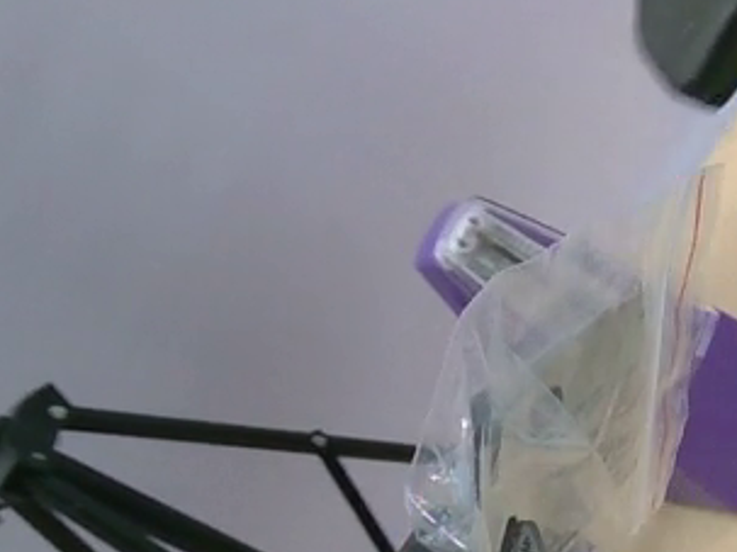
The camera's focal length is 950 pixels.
> what is distance between the surface at (395,181) and the surface at (404,227)
[cm] A rough figure will do.
3
> Where along the depth axis is the surface at (441,103), counting from the camera, in cm? A rough figure will do.
67
> How far into the scene is the surface at (397,353), counting from the camera, in cm? A rough figure will do.
69
> Which has more distance from the camera: the surface at (15,441) or the surface at (404,227)?
surface at (404,227)
> Report the depth value at the surface at (395,181). [cm] A rough figure will do.
67
> Estimate the distance from the camera to the surface at (220,278). [cm] A rough figure will do.
65
> How distant is the surface at (220,278) from the surface at (397,353), in cm? A rough figure will do.
13
